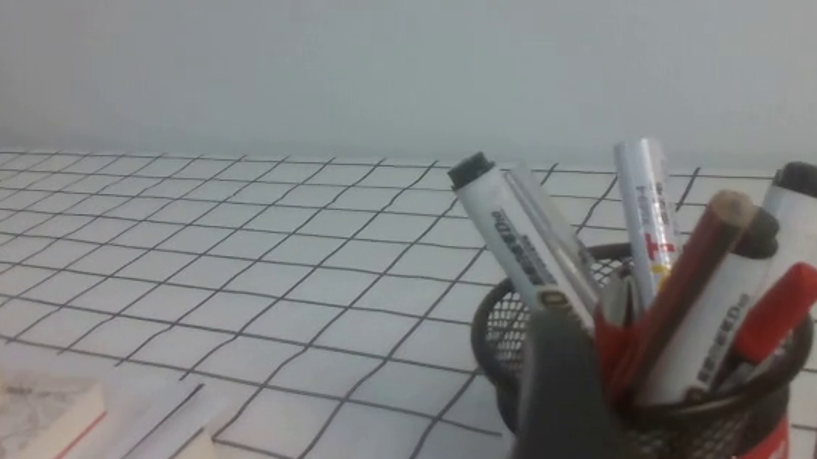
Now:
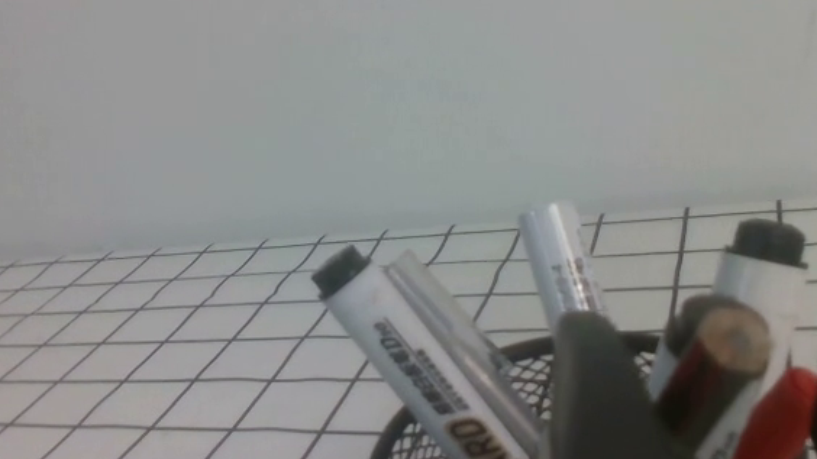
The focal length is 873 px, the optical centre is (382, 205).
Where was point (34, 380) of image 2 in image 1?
[181, 251]
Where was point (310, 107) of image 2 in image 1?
[439, 42]
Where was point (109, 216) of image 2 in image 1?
[248, 121]
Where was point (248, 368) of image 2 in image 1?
[363, 262]
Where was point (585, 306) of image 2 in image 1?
[659, 219]
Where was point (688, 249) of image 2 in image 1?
hidden
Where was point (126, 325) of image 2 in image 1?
[259, 216]
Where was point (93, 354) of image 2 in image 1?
[231, 236]
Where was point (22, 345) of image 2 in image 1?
[171, 222]
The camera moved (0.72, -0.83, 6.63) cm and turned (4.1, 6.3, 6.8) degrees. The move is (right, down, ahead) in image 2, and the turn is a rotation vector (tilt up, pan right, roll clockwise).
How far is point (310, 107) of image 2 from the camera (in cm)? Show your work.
In image 1: (439, 42)
Lens distortion: small
Corrected for the turn = (439, 42) rotated by (-4.1, -6.3, -6.8) degrees = (327, 106)
Shift in x = 327 - 310 = 17 px
Pixels from centre = 327 - 382 = -55 px
Depth = (focal length * move right - pixels from centre * move ahead) / shift = (873 * 0.72 - (-55) * 6.63) / 17 = (628.56 - (-364.65)) / 17 = 993.21 / 17 = 58.4 cm
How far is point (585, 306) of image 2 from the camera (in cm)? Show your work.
In image 1: (659, 219)
Lens distortion: small
Corrected for the turn = (659, 219) rotated by (-4.1, -6.3, -6.8) degrees = (561, 254)
Shift in y = 254 - 306 = -52 px
Pixels from centre = 254 - 205 = 49 px
Depth = (focal length * move down - pixels from centre * move ahead) / shift = (873 * (-0.83) - 49 * 6.63) / (-52) = (-724.59 - 324.87) / (-52) = -1049.46 / (-52) = 20.2 cm
